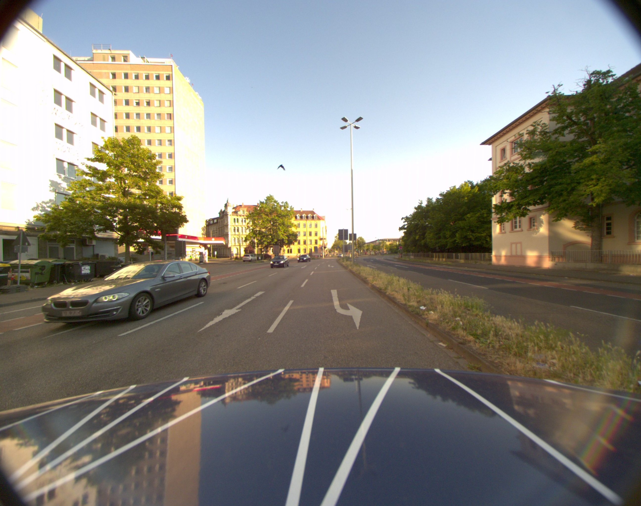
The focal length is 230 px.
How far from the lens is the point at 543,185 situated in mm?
16344

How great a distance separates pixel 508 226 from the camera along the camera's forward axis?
21187mm

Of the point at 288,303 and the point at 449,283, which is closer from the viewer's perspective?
the point at 288,303

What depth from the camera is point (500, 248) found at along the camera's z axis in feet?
72.5

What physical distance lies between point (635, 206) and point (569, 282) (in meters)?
6.92

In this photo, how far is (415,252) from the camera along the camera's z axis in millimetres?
57957

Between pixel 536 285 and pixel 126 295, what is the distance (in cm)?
1584

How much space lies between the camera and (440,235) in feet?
105

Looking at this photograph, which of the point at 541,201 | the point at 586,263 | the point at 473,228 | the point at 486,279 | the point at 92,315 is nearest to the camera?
the point at 92,315

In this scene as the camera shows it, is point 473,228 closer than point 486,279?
No

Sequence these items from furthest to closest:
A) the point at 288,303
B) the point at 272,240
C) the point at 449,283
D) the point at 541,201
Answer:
the point at 272,240, the point at 541,201, the point at 449,283, the point at 288,303

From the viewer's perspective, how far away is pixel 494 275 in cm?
1564

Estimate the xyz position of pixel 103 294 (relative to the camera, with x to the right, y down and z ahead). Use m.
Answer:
(-5.11, 0.92, 5.27)

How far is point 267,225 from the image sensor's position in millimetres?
53818

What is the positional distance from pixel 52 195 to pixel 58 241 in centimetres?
493

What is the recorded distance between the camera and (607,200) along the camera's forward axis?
13.9 metres

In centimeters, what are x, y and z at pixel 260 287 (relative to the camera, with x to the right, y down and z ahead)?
(-314, 164, 1162)

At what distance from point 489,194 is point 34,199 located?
34.2 metres

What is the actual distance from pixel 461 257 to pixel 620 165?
1757cm

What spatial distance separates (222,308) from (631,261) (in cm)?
2561

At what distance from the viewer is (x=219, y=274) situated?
2058 cm

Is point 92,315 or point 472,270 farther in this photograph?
point 472,270

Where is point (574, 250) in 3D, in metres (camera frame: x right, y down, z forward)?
(19.37, -0.39, 17.25)
